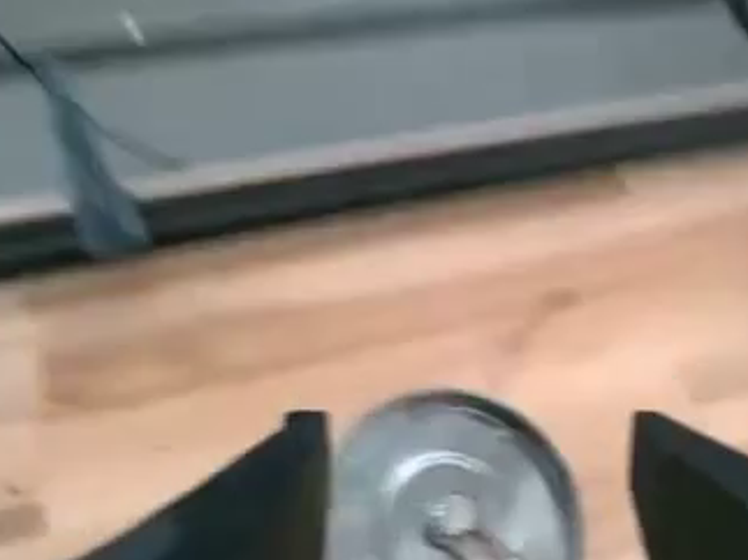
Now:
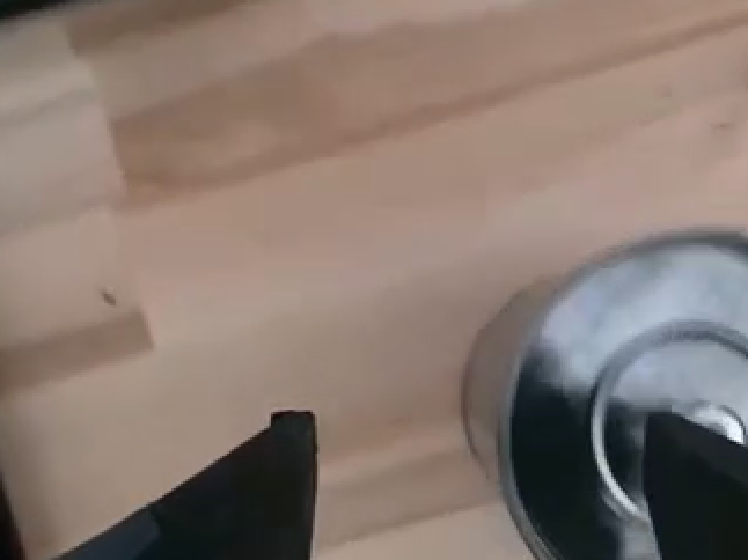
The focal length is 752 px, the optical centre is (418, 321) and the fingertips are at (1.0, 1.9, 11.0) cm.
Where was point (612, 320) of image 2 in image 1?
[389, 453]
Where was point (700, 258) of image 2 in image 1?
[450, 416]
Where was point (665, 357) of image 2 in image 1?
[428, 478]
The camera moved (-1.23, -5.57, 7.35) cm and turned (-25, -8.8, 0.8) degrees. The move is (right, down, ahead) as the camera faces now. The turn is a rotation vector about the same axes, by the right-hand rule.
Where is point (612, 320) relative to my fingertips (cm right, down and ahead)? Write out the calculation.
In image 1: (389, 453)
Lens distortion: small
With the camera's turn undone = (389, 453) rotated by (25, 8.8, -0.8) degrees = (507, 118)
Disparity in y = 118 − 320 = -202 px
Pixels from centre = 118 − 321 = -203 px
Depth = (focal length × move down − pixels from centre × move ahead) ÷ disparity = (752 × (-5.57) − (-203) × 7.35) ÷ (-202) = (-4188.64 − (-1492.05)) ÷ (-202) = -2696.59 ÷ (-202) = 13.3 cm
Right of the camera = (x − centre x) × depth ÷ focal length = (612 − 418) × 13.3 ÷ 752 = 3.4 cm
Down from the camera = (y − centre y) × depth ÷ focal length = (320 − 321) × 13.3 ÷ 752 = 0.0 cm
Offset = (right, down, depth) − fingertips = (3.4, 0.0, 13.3) − (1.0, 1.9, 11.0) = (2.4, -1.9, 2.3) cm
Would the fingertips close on that exact spot? no
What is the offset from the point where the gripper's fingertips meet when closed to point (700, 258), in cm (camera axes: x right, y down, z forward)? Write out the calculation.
In image 1: (450, 416)
Lens distortion: small
With the camera's turn undone = (450, 416) rotated by (25, 8.8, -0.8) degrees = (572, 76)
Disparity in y = 76 − 258 = -182 px
Pixels from centre = 76 − 321 = -245 px
Depth = (focal length × move down − pixels from centre × move ahead) ÷ disparity = (752 × (-5.57) − (-245) × 7.35) ÷ (-182) = (-4188.64 − (-1800.75)) ÷ (-182) = -2387.89 ÷ (-182) = 13.1 cm
Right of the camera = (x − centre x) × depth ÷ focal length = (700 − 418) × 13.1 ÷ 752 = 4.9 cm
Down from the camera = (y − centre y) × depth ÷ focal length = (258 − 321) × 13.1 ÷ 752 = -1.1 cm
Offset = (right, down, depth) − fingertips = (4.9, -1.1, 13.1) − (1.0, 1.9, 11.0) = (3.9, -3.0, 2.1) cm
Would the fingertips close on that exact spot? no
